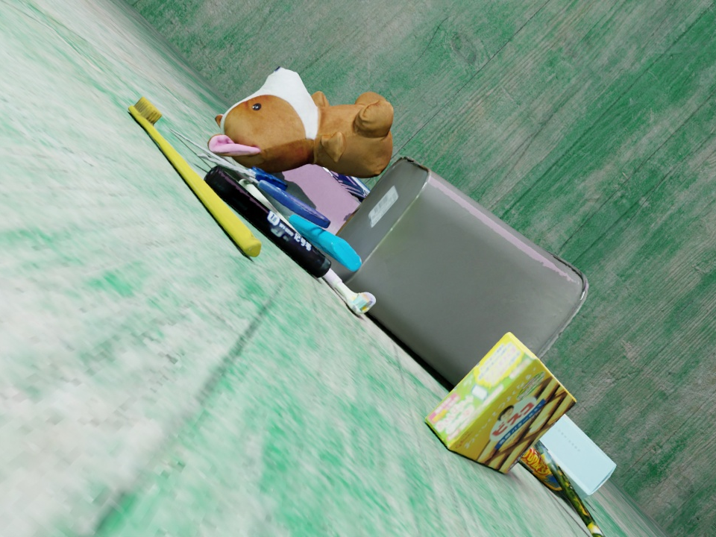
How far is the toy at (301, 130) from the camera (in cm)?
75.9
